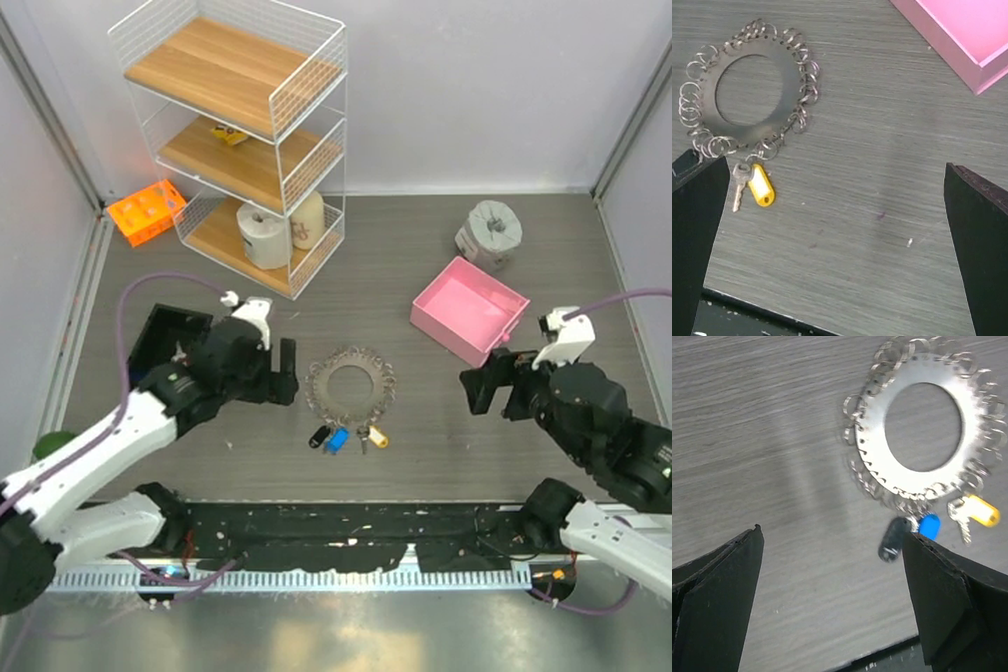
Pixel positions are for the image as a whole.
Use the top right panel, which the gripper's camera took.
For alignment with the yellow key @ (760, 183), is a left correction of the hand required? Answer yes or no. yes
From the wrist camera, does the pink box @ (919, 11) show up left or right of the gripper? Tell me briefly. Right, judging by the image.
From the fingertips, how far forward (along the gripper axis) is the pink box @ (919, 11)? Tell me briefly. 0.223 m more.
